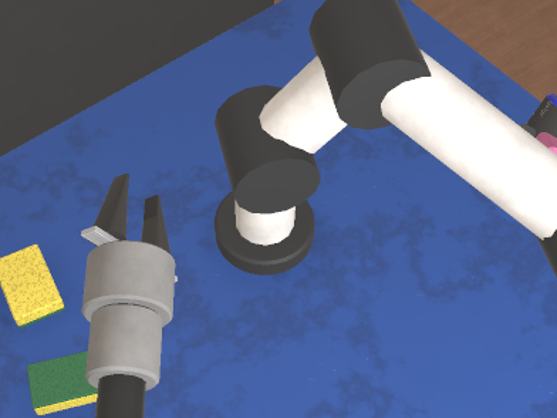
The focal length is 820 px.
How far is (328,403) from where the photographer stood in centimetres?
102.0

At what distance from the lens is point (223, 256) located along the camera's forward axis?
113.4 centimetres

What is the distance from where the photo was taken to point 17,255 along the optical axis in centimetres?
109.9

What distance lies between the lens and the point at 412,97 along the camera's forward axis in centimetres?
88.1

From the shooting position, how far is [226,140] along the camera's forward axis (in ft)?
3.237

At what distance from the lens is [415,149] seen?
4.123 ft
